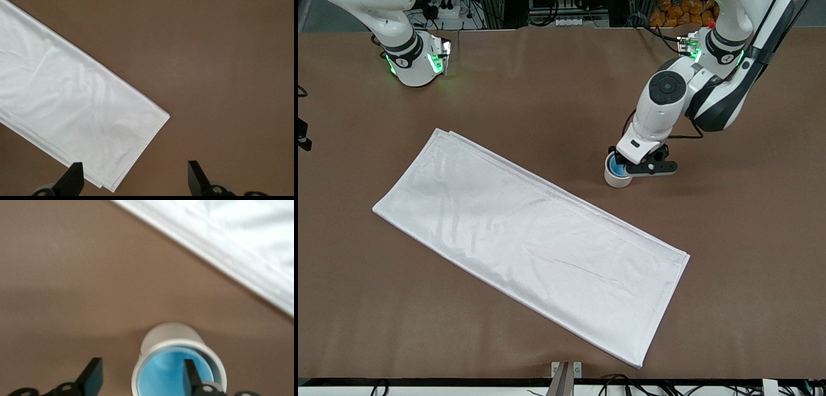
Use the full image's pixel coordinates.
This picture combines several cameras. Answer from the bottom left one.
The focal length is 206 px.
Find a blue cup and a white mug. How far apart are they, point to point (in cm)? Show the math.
Blue cup: at (168, 383), depth ≈ 25.0 cm
White mug: at (171, 339), depth ≈ 19.9 cm
Difference across the image ≈ 6.5 cm
Depth difference = 25.0 − 19.9 = 5.1 cm
Straight-line distance = √(difference across the image² + depth difference²) = √(6.5² + 5.1²) = 8.3 cm
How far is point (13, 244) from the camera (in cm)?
26.9
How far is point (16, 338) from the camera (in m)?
0.285
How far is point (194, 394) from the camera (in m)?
0.109
